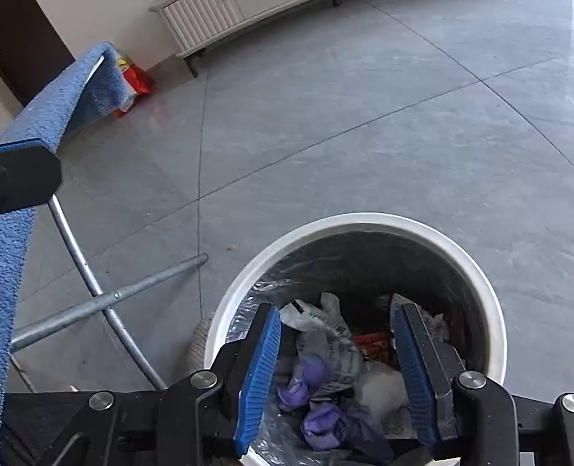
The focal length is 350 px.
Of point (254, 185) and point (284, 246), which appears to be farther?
point (254, 185)

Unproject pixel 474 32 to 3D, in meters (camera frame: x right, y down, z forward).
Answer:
(0.584, -0.655, 0.878)

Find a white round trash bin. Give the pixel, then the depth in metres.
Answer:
(364, 223), 0.308 metres

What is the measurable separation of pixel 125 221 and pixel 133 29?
115.1 centimetres

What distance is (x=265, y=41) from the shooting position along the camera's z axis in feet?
4.54

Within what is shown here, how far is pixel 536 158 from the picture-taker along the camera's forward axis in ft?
1.78

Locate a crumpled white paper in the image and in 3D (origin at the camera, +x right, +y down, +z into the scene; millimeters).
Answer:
(381, 390), at (93, 165, 329)

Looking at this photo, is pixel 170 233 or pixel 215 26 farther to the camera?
pixel 215 26

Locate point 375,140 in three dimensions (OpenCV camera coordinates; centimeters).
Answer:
(19.4, -20.8, 74.7)

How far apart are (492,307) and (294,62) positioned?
1143 millimetres

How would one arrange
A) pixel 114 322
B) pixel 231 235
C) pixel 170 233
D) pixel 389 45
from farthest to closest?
pixel 389 45
pixel 170 233
pixel 231 235
pixel 114 322

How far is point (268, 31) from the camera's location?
1.45 metres

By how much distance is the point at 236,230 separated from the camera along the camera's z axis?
0.76 metres

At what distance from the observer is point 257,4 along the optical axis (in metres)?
1.26

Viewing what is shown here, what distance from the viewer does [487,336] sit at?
21.2 cm

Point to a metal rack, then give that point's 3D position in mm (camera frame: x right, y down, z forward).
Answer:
(102, 302), at (-240, 89, 404)

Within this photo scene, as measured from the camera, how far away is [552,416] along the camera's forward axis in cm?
5.7

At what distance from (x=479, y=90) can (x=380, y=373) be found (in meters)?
0.72

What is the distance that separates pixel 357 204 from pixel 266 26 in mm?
1256

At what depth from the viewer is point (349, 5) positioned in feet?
4.39
